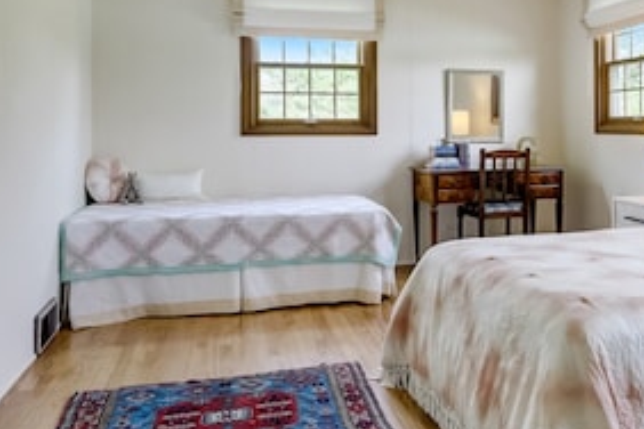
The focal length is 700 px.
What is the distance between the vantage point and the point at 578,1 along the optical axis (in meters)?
5.17

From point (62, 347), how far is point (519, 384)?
275 centimetres

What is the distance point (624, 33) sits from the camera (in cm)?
474

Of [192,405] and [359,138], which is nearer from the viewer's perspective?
[192,405]

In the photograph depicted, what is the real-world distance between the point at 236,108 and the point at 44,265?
1893 millimetres

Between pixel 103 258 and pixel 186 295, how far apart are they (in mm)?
503

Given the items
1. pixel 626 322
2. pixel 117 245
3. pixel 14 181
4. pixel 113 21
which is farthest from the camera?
pixel 113 21

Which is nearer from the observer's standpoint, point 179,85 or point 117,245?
point 117,245

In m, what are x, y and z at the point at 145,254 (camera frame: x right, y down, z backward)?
(-0.98, 0.20, -4.38)

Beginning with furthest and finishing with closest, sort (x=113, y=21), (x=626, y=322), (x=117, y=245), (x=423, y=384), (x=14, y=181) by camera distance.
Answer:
1. (x=113, y=21)
2. (x=117, y=245)
3. (x=14, y=181)
4. (x=423, y=384)
5. (x=626, y=322)

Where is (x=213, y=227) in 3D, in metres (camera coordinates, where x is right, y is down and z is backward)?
(-0.61, 0.05, -4.43)

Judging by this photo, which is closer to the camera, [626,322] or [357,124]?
[626,322]

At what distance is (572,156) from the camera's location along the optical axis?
5532mm

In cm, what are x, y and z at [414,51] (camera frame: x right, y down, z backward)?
(74, -130, -544)

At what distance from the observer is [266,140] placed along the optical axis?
5408 mm

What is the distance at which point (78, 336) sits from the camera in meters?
4.20

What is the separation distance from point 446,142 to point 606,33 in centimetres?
148

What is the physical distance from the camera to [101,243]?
4321 millimetres

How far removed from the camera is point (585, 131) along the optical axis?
527 cm

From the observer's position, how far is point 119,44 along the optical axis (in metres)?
5.20

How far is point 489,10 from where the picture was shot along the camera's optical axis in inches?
216

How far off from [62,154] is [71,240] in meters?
0.50

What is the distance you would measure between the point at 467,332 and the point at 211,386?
1355mm
